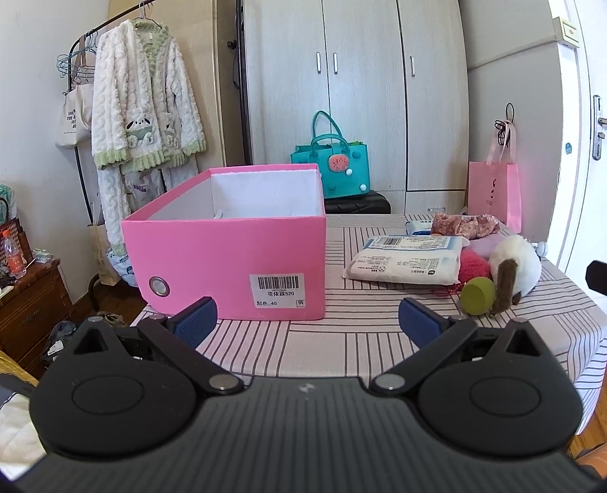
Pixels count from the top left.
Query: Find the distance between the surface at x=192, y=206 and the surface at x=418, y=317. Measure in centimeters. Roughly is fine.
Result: about 40 centimeters
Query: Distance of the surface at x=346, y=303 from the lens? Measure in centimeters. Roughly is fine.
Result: about 30 centimeters
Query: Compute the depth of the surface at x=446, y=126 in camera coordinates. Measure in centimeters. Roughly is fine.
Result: about 116 centimeters
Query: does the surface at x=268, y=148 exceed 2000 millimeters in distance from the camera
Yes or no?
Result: no
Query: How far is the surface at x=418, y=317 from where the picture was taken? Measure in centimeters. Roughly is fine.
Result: about 11 centimeters
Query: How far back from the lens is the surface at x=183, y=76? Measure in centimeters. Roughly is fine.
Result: about 104 centimeters
